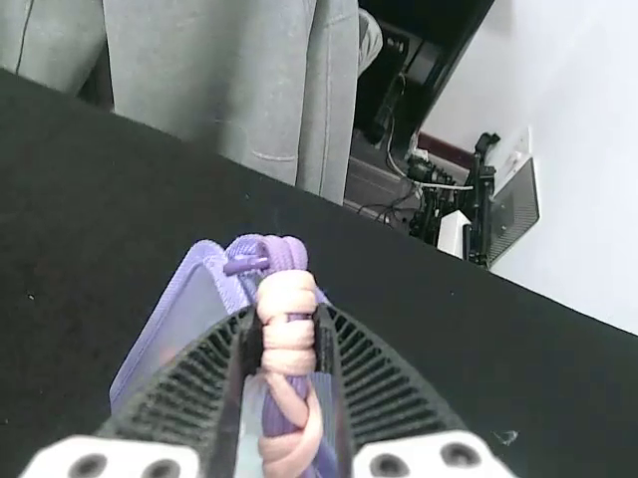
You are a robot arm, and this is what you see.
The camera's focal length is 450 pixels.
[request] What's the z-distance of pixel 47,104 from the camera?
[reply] 464 mm
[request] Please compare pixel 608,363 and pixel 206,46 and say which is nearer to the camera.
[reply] pixel 608,363
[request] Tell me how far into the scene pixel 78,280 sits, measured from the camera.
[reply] 366 mm
